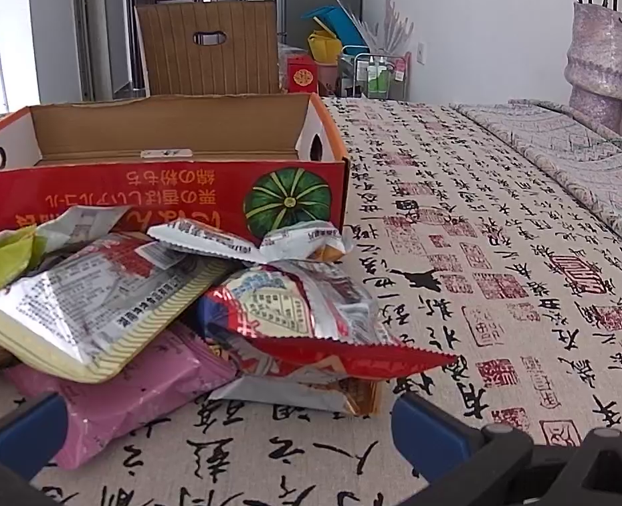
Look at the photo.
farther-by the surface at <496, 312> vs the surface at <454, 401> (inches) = 2.6
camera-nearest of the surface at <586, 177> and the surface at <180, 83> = surface at <586, 177>
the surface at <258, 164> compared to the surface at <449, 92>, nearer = surface at <258, 164>
